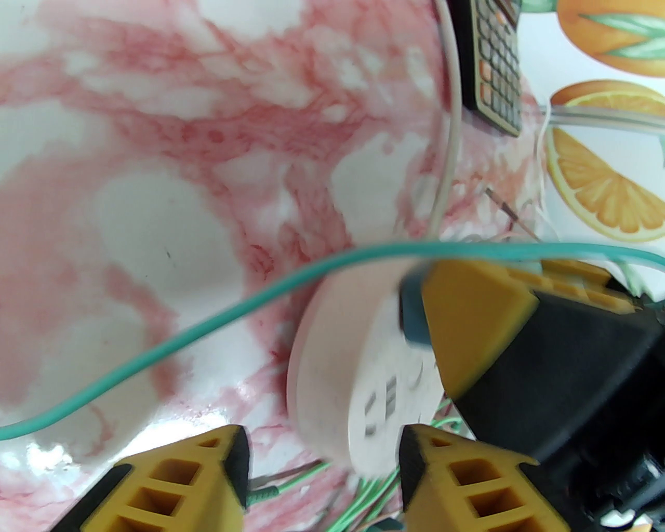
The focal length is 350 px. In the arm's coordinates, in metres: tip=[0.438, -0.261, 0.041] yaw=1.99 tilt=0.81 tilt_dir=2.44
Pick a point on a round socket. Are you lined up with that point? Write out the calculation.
Round socket: at (337, 364)
Spot straight below the gripper: (237, 387)
Offset right in the picture ≈ 0.020 m
Offset up in the picture ≈ 0.012 m
Picture right, in the arm's axes = (cos(yaw), sin(yaw)) = (cos(1.99), sin(1.99)) = (-0.407, 0.913)
Picture up, in the arm's axes = (-sin(yaw), cos(yaw)) = (-0.913, -0.407)
Move = offset right * picture right + offset up * picture up = 0.020 * (-0.407, 0.913) + 0.012 * (-0.913, -0.407) = (-0.019, 0.013) m
Target = tip + move = (0.438, -0.261) + (-0.019, 0.013) = (0.419, -0.248) m
Length of the move = sqrt((-0.019)^2 + 0.013^2) = 0.023 m
Lined up (within 0.02 m)? 0.023 >= 0.02, so no
